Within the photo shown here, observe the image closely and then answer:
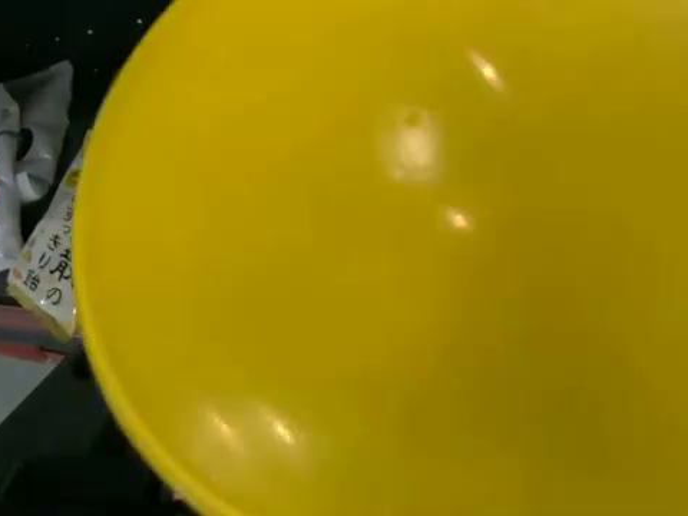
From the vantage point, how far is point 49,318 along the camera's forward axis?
1.483 feet

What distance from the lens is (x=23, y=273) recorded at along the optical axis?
47.8 centimetres

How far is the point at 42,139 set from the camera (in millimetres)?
546

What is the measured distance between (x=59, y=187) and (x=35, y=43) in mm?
170

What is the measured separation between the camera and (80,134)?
1.837ft

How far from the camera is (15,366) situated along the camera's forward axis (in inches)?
46.75

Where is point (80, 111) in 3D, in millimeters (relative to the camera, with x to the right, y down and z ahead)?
(-317, -177, 573)

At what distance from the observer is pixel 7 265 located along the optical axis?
0.511 m

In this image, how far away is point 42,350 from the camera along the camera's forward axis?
41.81 inches

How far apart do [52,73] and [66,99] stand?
33 millimetres

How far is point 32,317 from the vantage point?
0.510 m

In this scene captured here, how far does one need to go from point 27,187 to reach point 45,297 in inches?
5.63

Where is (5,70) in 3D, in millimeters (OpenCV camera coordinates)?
(-430, -238, 606)

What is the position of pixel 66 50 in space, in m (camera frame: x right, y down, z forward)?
(-0.320, -0.240, 0.549)

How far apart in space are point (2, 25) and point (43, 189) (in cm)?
18.5

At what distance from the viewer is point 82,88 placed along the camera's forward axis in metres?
0.581
